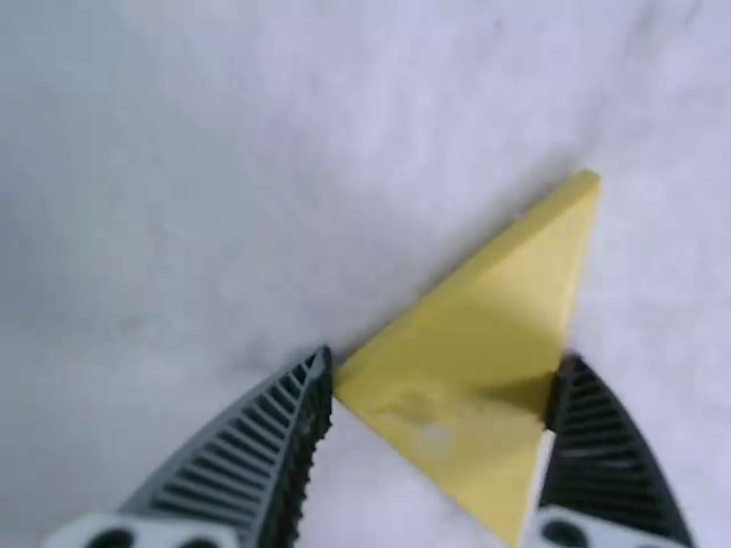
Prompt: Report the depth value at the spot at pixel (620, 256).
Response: around 10.9cm

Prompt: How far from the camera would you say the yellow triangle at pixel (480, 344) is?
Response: around 10.8cm

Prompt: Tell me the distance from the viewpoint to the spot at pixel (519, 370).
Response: around 11.0cm

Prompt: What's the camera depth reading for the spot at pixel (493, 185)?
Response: around 10.4cm

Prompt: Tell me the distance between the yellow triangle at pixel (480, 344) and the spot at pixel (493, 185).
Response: around 3.3cm

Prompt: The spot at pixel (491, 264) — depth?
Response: around 10.2cm

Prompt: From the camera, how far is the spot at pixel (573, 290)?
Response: around 10.3cm

